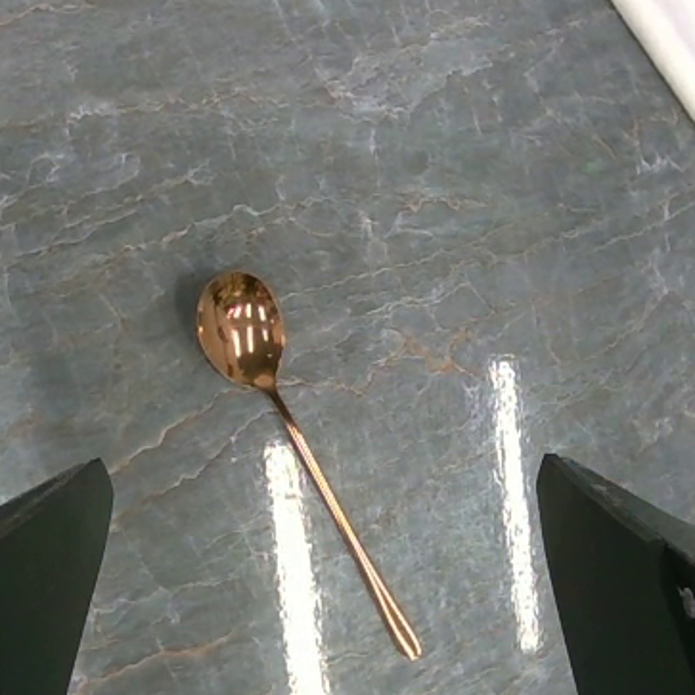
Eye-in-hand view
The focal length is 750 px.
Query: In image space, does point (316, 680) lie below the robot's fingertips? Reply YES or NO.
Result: YES.
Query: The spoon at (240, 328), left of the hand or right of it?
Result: left
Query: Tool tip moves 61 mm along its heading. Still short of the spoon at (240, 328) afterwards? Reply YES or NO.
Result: YES.
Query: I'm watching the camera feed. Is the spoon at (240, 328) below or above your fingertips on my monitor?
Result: Above.
